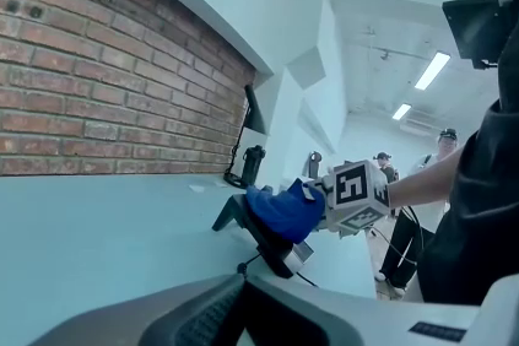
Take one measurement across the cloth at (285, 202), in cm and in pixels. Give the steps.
Real size ≈ 9.5 cm
Endpoints: (265, 223), (303, 185)
Size in pixels = √((303 - 265)² + (223 - 185)²) = 54 px
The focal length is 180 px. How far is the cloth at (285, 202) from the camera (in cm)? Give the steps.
Depth = focal length × real size / size in pixels = 180 × 9.5 / 54 = 31.7 cm
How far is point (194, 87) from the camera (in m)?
0.74
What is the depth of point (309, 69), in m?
1.07
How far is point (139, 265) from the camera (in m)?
0.24
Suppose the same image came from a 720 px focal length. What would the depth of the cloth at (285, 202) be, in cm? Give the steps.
Depth = focal length × real size / size in pixels = 720 × 9.5 / 54 = 126.7 cm
